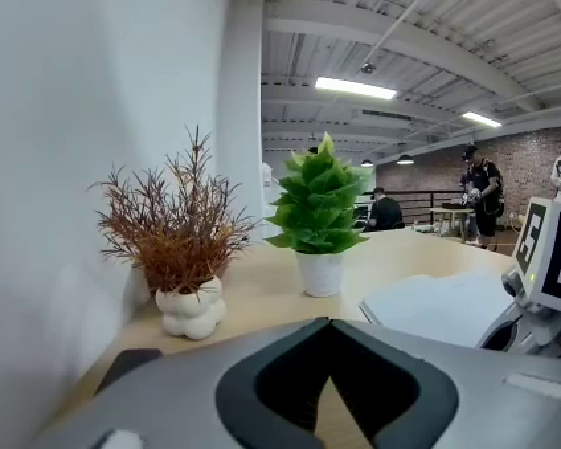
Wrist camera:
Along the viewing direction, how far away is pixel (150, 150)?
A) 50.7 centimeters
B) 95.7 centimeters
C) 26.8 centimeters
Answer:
A
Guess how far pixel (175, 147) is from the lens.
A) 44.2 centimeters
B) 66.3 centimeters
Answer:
B
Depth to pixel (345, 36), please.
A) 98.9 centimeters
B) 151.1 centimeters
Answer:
B
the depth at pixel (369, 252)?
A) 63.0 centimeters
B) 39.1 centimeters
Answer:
A
